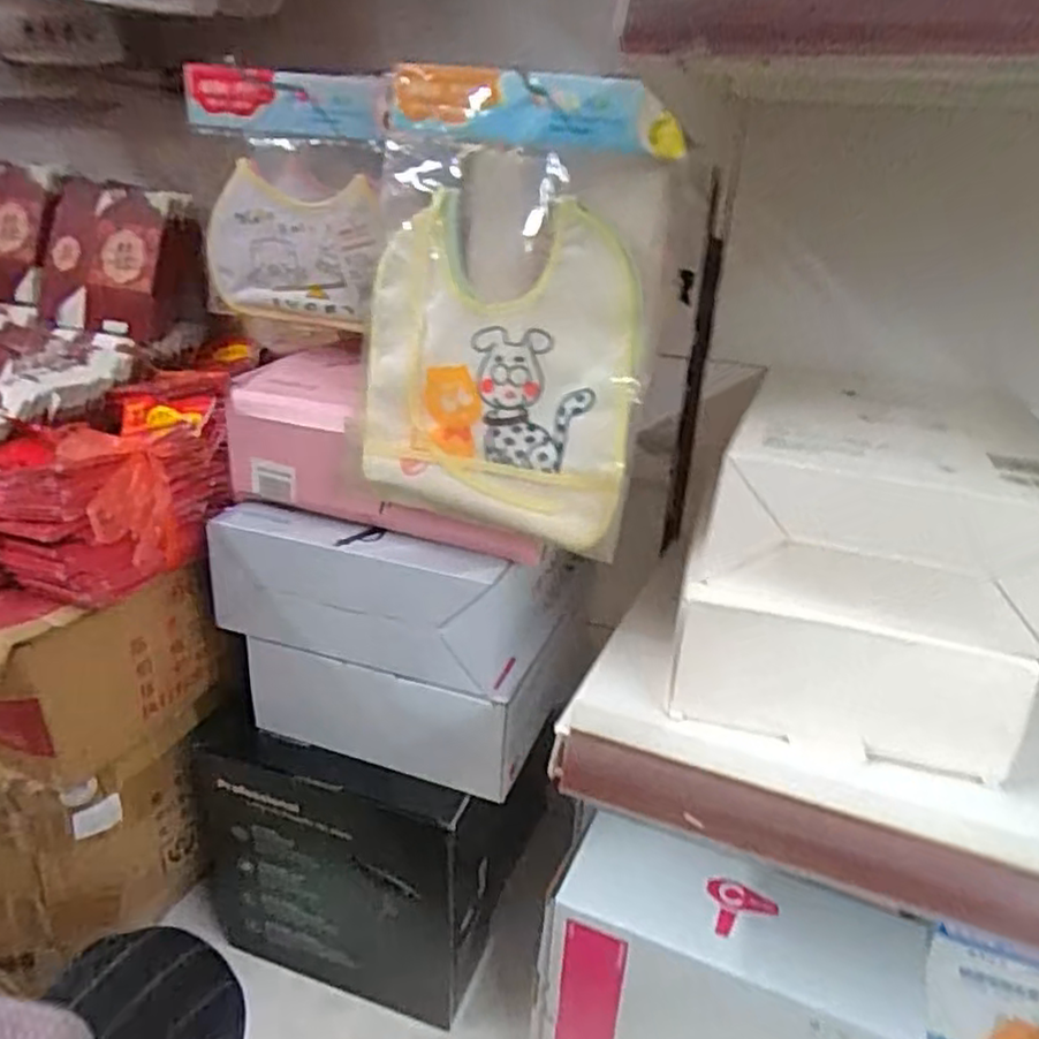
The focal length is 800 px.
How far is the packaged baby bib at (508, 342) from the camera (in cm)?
52.6
